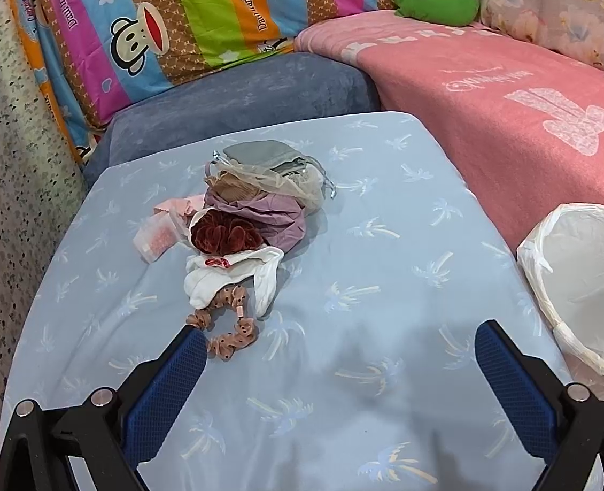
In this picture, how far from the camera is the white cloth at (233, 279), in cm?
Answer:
In this image, the depth of the white cloth at (233, 279) is roughly 32.1 centimetres.
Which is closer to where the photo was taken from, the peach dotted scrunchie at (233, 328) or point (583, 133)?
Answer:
Between the peach dotted scrunchie at (233, 328) and point (583, 133), the one more in the foreground is the peach dotted scrunchie at (233, 328).
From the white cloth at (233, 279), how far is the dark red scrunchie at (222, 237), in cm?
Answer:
A straight line from the white cloth at (233, 279) to the dark red scrunchie at (222, 237) would be 4.5 centimetres long.
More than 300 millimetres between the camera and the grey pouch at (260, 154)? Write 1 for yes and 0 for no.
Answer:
1
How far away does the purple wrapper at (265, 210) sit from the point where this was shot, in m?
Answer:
From the viewpoint of this photo, the purple wrapper at (265, 210) is 0.332 metres away.
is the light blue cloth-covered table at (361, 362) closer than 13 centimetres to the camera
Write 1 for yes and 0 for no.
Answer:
0
